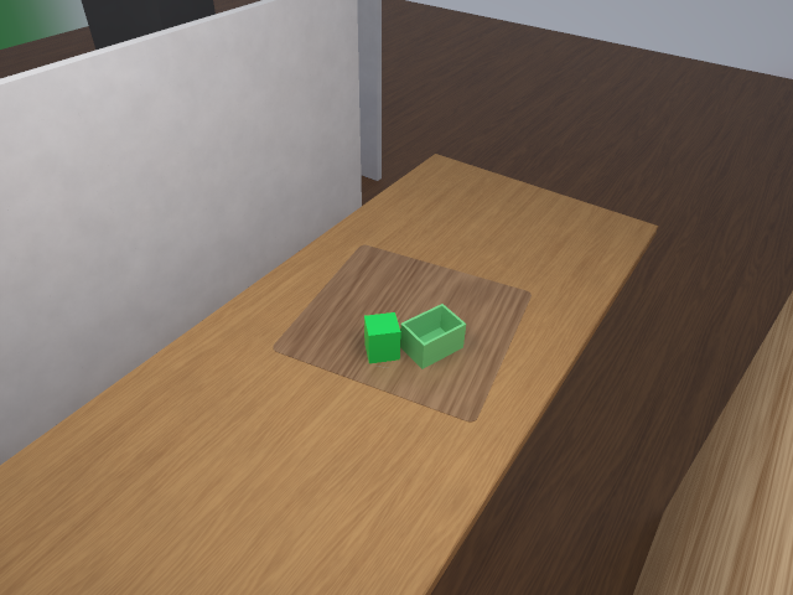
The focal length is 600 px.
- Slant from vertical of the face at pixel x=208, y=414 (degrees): 90
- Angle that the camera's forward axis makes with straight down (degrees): 50
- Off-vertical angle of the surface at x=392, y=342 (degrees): 0
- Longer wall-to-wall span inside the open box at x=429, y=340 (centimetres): 7
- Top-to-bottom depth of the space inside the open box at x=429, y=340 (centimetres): 5
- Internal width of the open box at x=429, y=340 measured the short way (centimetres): 5
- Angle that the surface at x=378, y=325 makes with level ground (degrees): 0
